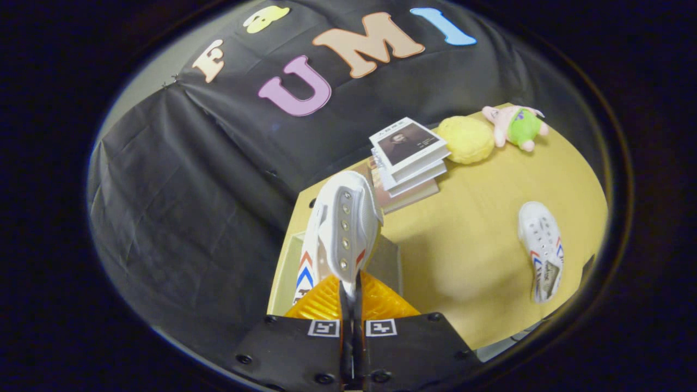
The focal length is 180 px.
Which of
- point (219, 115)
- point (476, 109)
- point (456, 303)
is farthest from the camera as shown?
point (219, 115)

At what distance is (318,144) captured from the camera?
2.791ft

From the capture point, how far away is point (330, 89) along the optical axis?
2.014ft

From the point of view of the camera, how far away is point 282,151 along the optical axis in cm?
88.5

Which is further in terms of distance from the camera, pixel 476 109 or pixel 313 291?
pixel 476 109

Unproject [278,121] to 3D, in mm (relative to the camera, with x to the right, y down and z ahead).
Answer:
(-368, -465, 744)

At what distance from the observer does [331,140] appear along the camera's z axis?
0.833m

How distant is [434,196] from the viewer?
0.432 m

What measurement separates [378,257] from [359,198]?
0.599 feet

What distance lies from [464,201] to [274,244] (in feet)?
2.917

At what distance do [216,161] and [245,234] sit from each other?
1.518ft

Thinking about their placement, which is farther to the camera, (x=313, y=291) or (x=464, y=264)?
(x=464, y=264)

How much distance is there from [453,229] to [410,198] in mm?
151

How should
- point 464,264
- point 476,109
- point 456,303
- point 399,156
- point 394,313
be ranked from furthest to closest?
point 476,109, point 399,156, point 464,264, point 456,303, point 394,313

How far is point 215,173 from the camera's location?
694 mm

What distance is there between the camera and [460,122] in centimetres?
39.0

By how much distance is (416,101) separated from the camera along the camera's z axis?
0.615m

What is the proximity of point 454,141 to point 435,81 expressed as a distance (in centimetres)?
41.8

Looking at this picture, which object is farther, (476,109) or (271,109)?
(271,109)

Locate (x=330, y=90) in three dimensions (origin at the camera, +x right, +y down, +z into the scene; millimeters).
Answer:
(-95, -552, 618)

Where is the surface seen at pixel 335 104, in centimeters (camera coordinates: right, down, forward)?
(-7.8, -50.0, 67.4)

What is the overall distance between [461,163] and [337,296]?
50.8cm

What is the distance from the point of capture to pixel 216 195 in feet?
2.229
